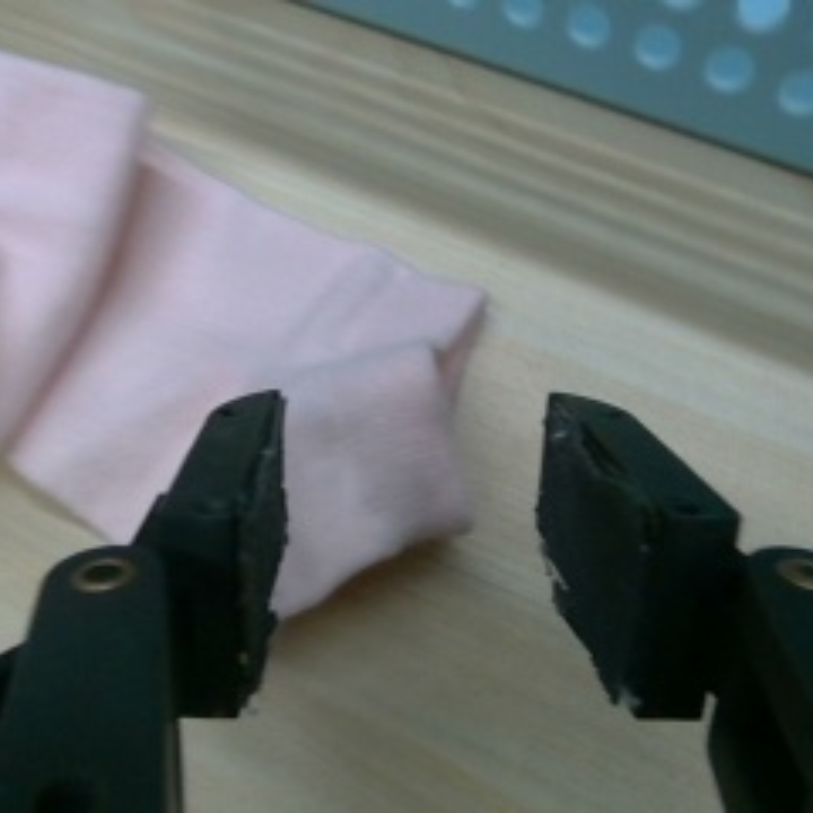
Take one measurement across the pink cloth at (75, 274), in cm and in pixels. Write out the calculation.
True size ≈ 7.8 cm
Endpoints: (8, 455), (142, 96)
Apparent size = sqrt((142 - 8)^2 + (455 - 96)^2) = 383 px
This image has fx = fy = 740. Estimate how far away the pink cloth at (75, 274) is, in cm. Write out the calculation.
Distance from the camera = focal length * true size / apparent size = 740 * 7.8 / 383 = 15.1 cm
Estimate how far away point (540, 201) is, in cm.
16.8
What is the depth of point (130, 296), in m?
0.162
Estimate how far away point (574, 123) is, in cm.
17.4
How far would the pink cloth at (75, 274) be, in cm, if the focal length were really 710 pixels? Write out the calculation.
Distance from the camera = focal length * true size / apparent size = 710 * 7.8 / 383 = 14.5 cm
